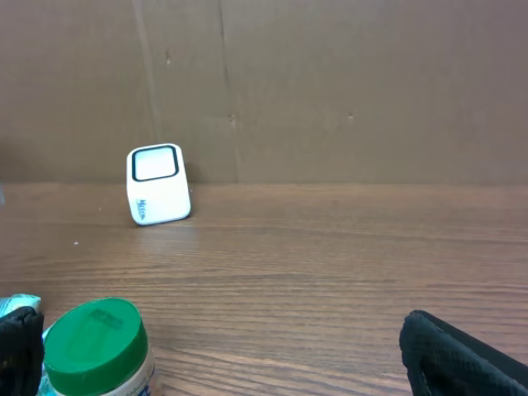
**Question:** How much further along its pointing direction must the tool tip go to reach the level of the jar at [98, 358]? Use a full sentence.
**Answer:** Ignoring sideways offset, the jar at [98, 358] is ahead of the fingertips along the gripper's axis by 3.4 in.

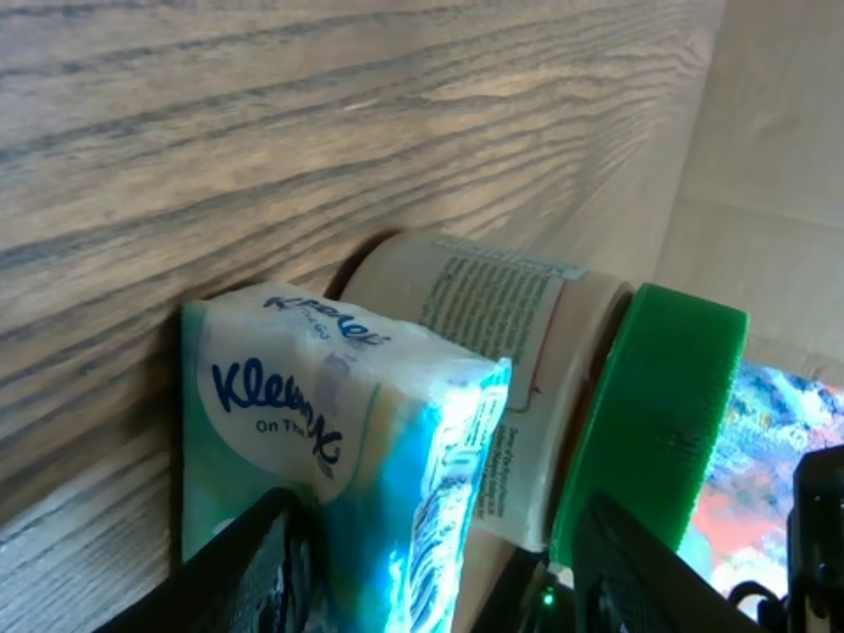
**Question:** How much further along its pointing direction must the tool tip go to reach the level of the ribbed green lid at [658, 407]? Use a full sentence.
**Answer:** Ignoring sideways offset, the ribbed green lid at [658, 407] is ahead of the fingertips along the gripper's axis by 0.6 in.

